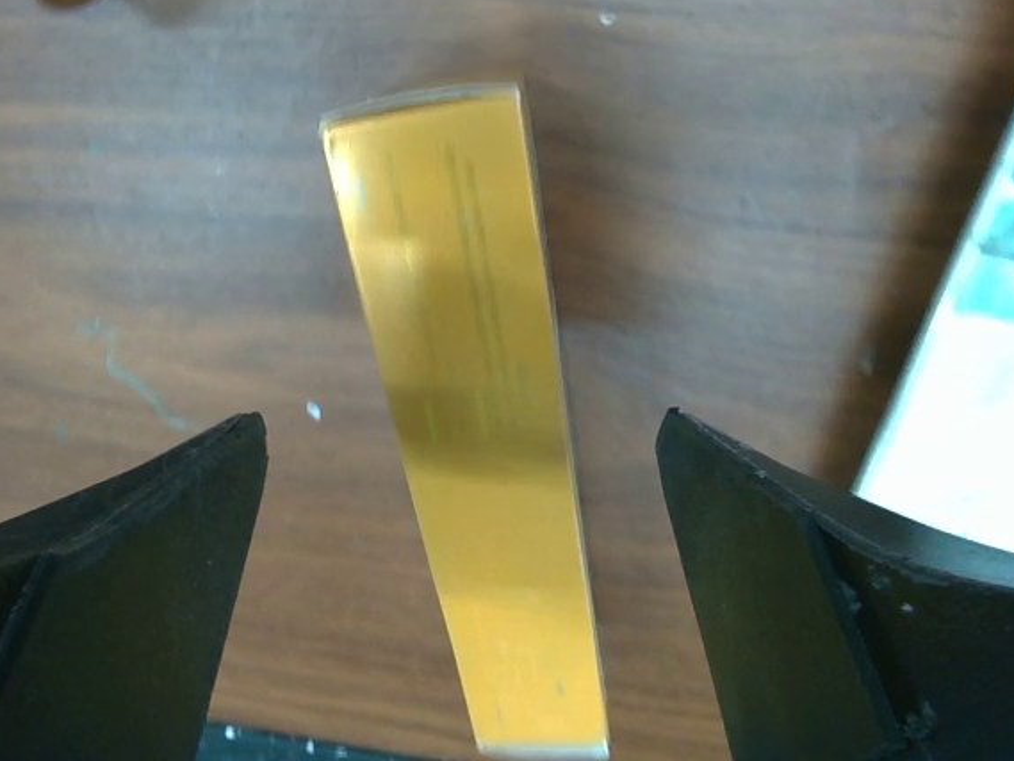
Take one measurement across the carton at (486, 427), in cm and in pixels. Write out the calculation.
Physical span ≈ 3.9 cm
Endpoints: (398, 440), (568, 417)
Span in pixels = sqrt((568 - 398)^2 + (440 - 417)^2) = 172 px
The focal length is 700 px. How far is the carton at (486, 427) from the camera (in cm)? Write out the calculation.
Distance = focal length * physical span / span in pixels = 700 * 3.9 / 172 = 15.9 cm
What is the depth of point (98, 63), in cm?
18.3
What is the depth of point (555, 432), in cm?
15.9
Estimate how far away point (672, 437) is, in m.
0.141
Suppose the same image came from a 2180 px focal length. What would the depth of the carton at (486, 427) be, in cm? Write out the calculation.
Distance = focal length * physical span / span in pixels = 2180 * 3.9 / 172 = 49.4 cm
